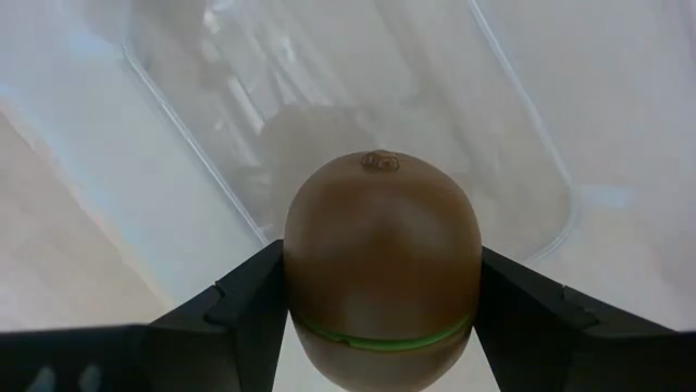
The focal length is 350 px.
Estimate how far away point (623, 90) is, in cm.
13.6
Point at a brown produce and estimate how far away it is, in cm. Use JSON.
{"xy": [381, 261], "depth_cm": 7.7}
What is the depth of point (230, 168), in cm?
13.9
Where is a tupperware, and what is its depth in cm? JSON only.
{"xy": [522, 163], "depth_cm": 14.1}
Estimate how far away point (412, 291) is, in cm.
7.7
